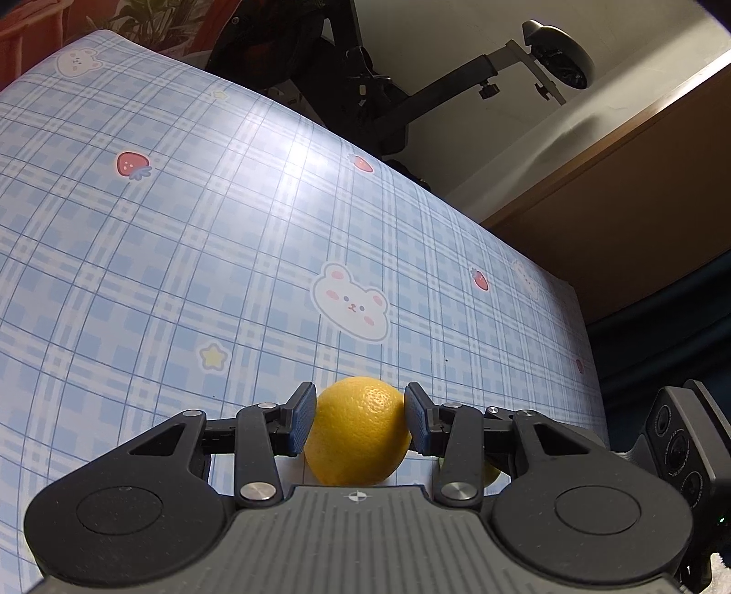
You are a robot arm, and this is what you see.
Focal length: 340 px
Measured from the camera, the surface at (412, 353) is 0.250 metres away.
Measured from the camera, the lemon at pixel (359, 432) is 0.138 metres away.
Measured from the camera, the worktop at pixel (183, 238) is 0.178 metres away.
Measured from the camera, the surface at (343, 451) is 0.135 metres away.
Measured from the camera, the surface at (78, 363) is 0.117 metres away.
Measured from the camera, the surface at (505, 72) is 0.772 metres away.
